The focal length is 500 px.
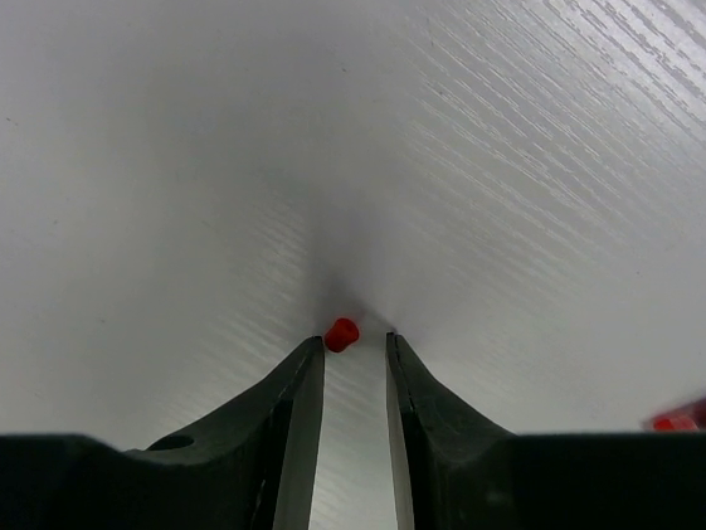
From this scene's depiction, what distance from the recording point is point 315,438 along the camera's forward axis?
0.427 feet

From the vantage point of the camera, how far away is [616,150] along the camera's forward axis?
0.12 meters

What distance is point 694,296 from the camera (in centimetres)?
13.7

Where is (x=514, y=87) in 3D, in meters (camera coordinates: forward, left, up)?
(0.120, -0.039, 0.043)

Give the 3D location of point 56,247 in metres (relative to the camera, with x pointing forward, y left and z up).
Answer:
(0.148, 0.087, 0.005)

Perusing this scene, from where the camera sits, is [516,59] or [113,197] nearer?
[516,59]

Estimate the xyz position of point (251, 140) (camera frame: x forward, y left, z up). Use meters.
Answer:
(0.131, 0.026, 0.032)

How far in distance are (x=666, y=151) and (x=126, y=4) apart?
0.14m

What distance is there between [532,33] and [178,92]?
0.286 ft

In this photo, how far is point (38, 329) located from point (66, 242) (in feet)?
0.11

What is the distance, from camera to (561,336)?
0.478 ft

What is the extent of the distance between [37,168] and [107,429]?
0.09m

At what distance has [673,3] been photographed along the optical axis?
110 millimetres

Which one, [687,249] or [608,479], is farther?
[687,249]

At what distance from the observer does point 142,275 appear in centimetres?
14.9

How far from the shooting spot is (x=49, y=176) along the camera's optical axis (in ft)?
0.46

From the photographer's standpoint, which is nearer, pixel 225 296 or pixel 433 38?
pixel 433 38

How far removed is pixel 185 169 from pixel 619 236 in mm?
118

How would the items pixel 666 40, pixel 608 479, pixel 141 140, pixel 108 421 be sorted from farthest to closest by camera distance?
1. pixel 108 421
2. pixel 141 140
3. pixel 666 40
4. pixel 608 479

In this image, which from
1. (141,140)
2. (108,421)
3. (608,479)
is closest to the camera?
(608,479)

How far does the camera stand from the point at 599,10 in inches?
4.40

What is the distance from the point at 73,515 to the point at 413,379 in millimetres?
78

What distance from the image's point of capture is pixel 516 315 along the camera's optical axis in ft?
0.47
